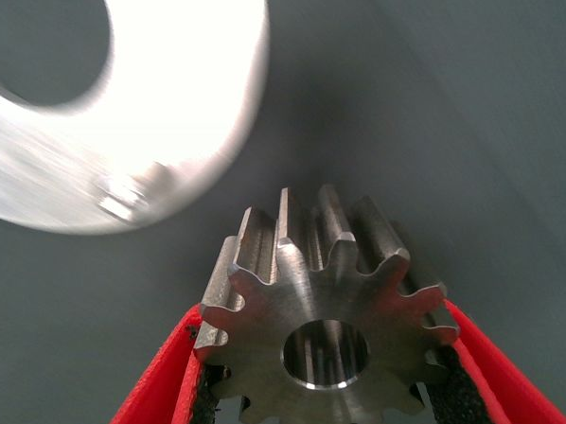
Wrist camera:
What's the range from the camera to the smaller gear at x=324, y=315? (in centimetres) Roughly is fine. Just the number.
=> 7
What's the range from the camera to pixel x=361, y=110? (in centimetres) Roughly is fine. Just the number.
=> 13
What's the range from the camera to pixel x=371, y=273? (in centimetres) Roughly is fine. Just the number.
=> 6
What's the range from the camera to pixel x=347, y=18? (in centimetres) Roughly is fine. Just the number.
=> 12
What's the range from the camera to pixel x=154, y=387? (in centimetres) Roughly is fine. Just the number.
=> 6
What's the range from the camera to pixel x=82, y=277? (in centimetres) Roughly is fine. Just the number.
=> 15
